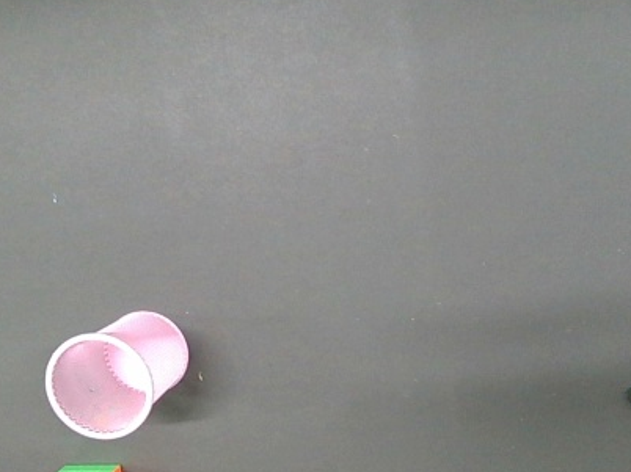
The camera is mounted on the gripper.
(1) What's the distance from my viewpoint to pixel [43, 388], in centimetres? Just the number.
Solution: 60.2
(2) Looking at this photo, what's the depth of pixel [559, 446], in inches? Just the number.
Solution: 21.2
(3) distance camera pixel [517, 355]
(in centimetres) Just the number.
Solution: 53.5
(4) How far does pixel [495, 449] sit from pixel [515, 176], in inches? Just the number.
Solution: 9.9
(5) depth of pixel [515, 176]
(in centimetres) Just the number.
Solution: 51.8
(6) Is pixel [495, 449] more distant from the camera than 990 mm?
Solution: No.
